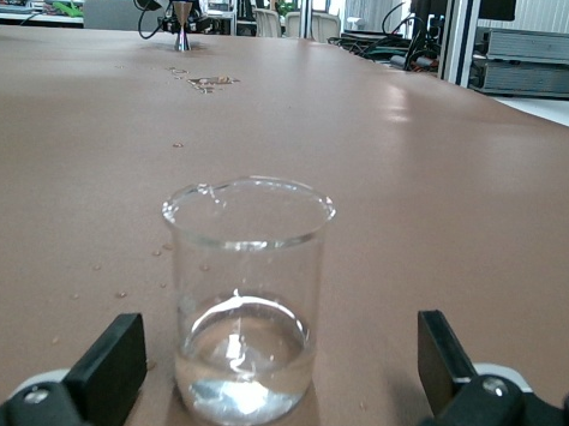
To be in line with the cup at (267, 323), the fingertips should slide 5 mm to the left.
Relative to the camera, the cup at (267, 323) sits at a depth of 156 mm.
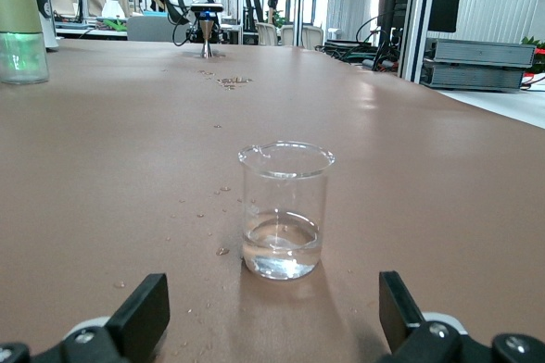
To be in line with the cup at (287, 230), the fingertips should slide 5 mm to the right.
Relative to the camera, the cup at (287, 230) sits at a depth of 185 mm.
